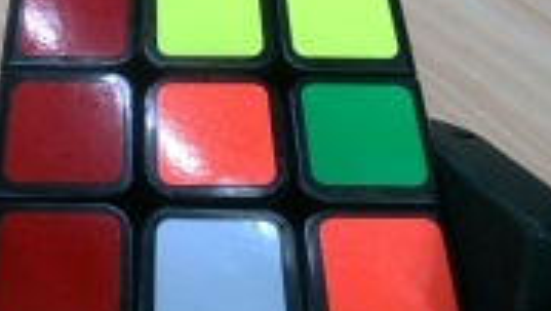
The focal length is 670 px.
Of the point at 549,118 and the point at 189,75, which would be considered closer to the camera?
the point at 189,75

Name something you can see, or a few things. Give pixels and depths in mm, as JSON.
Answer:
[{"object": "puzzle cube", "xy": [213, 158], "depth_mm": 76}]

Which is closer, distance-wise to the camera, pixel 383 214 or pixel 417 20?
pixel 383 214

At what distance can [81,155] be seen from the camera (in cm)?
7.3

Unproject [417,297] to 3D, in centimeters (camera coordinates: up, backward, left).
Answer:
(-1.4, -7.3, -1.4)

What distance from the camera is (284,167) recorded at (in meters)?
0.077

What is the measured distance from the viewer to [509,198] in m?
0.072

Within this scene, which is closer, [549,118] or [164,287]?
[164,287]

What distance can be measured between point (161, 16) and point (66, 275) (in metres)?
0.036

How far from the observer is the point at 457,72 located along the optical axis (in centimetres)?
18.3

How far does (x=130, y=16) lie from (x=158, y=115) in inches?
0.61

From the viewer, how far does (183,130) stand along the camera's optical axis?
0.252ft

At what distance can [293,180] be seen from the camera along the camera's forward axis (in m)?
0.077

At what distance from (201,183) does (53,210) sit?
0.016 m

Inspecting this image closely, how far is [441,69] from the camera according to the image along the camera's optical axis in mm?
182

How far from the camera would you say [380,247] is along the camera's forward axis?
7.5 centimetres

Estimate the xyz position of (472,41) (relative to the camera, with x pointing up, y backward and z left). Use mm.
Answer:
(30, -189, -50)

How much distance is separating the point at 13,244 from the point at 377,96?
0.046 metres
